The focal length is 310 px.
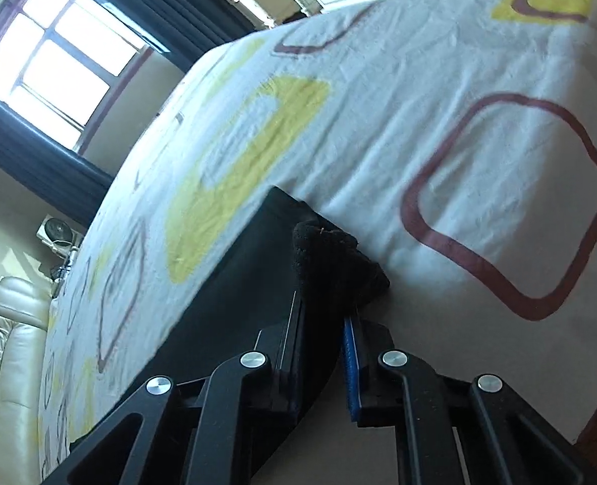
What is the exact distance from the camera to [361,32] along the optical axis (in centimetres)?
26.9

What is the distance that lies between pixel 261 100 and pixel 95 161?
3.08 meters

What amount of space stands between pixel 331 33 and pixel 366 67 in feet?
0.48

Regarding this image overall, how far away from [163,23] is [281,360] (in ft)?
10.28

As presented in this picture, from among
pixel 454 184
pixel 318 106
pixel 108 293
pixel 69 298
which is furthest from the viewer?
pixel 69 298

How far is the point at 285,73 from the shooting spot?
34.8 centimetres

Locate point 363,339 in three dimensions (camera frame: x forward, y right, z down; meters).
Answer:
(0.088, 0.019, 0.029)

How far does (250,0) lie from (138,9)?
42.63 inches

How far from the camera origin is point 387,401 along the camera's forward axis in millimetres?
66

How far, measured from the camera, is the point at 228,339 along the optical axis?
0.615ft

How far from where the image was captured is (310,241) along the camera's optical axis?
0.12m

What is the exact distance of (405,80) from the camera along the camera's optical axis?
0.609 feet

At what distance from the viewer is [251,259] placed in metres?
0.20

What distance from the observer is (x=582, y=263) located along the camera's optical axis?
3.06 inches

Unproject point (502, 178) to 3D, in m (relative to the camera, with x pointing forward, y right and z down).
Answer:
(0.113, 0.090, -0.027)

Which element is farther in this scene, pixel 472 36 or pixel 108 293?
pixel 108 293

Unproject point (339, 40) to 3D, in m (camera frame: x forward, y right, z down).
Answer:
(0.295, 0.043, -0.229)

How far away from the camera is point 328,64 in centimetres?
27.8

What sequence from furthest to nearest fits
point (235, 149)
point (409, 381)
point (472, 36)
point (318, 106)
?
point (235, 149)
point (318, 106)
point (472, 36)
point (409, 381)

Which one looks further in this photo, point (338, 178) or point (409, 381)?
point (338, 178)

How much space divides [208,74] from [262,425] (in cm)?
98.4

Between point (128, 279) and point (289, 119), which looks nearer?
point (289, 119)

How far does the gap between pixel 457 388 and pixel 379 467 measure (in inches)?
2.48
